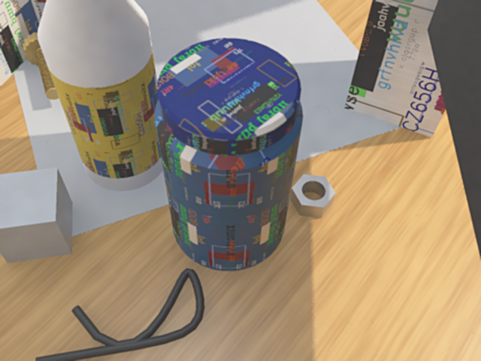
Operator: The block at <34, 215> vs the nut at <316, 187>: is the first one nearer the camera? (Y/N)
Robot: Y.
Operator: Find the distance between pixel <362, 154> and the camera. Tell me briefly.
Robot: The distance between the lens and pixel <362, 154> is 39.1 centimetres.
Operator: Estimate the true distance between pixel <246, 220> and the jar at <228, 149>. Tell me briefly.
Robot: The actual distance between pixel <246, 220> and the jar at <228, 149> is close to 5.8 centimetres.
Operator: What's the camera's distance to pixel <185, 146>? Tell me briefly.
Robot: Pixel <185, 146> has a depth from the camera of 24.4 centimetres.
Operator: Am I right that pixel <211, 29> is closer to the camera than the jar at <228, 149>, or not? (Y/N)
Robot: N.
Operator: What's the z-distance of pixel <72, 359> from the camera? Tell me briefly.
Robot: The distance between the lens and pixel <72, 359> is 29.4 centimetres.
